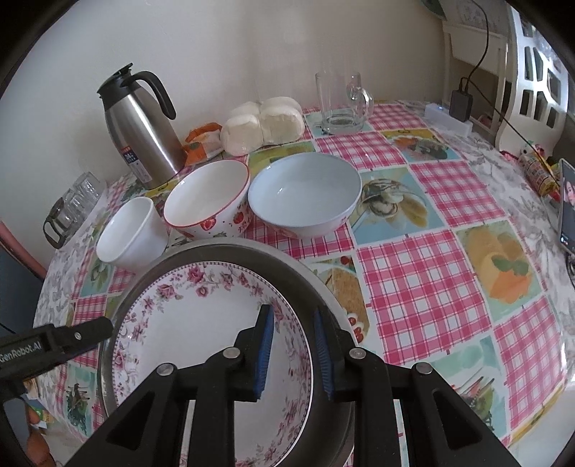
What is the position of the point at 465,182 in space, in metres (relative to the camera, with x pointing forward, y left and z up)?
(0.242, -0.260, 0.106)

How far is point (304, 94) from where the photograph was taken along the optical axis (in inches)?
17.95

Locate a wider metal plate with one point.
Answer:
[252,252]

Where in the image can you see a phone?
[566, 208]

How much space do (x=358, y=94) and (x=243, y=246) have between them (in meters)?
0.314

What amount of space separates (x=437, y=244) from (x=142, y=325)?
0.313 metres

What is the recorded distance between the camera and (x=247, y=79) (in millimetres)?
407

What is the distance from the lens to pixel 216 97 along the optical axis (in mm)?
430

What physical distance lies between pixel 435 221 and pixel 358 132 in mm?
234

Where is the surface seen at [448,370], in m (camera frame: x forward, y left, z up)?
(0.136, -0.137, -0.102)

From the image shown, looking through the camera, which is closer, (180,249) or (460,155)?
(180,249)

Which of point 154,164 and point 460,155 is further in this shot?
point 154,164

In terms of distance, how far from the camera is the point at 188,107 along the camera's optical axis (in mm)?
433

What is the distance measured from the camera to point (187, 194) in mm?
260

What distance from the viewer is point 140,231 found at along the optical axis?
22.1 centimetres

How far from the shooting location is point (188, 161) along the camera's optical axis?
36.4 centimetres

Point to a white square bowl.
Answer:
(126,230)

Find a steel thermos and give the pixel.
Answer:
(144, 122)

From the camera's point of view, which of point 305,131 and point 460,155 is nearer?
point 460,155

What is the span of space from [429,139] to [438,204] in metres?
0.183

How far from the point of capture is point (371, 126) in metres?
0.361

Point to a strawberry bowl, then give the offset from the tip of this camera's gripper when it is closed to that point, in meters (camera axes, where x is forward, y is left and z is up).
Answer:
(208, 194), offset (0.146, 0.112, 0.116)

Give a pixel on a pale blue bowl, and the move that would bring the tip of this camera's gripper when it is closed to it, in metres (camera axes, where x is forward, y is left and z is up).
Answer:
(306, 187), offset (0.114, -0.015, 0.111)
